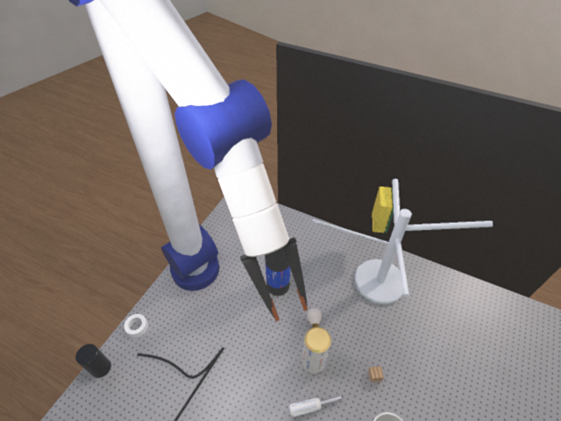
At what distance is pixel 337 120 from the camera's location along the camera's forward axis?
1.275 meters

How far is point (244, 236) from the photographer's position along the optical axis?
561 mm

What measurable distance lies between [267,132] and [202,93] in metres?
0.113

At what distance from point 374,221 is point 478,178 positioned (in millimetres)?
463

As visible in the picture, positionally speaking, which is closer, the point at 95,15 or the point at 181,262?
the point at 95,15

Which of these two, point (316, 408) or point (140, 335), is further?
point (140, 335)

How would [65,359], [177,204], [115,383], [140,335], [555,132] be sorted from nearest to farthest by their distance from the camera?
[177,204], [115,383], [140,335], [555,132], [65,359]

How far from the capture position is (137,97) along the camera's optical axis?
570 millimetres

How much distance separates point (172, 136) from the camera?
65.6 centimetres

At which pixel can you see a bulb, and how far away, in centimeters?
(314,317), 89.6 centimeters

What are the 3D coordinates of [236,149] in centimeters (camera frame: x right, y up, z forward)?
(-6.2, 8.5, 53.0)

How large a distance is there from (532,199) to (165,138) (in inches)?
42.57

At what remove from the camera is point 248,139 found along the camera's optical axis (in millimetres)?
540

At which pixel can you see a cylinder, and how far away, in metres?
(93, 360), 0.781 metres

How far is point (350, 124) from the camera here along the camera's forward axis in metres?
1.263

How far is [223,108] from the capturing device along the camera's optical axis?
20.12 inches

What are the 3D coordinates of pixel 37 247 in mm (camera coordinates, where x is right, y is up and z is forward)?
(-1354, -207, 2120)

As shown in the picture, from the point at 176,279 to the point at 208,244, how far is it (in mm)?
132

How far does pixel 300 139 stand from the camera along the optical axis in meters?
1.411

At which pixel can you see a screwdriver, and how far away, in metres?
(309,405), 0.781 metres
